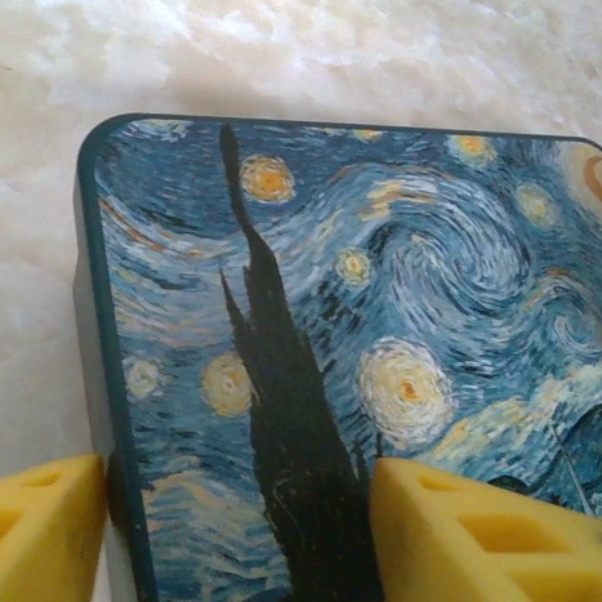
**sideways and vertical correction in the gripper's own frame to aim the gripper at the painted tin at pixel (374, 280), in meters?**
0.030 meters to the right; 0.025 meters up

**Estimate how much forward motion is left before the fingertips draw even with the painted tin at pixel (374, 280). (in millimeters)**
~36 millimeters

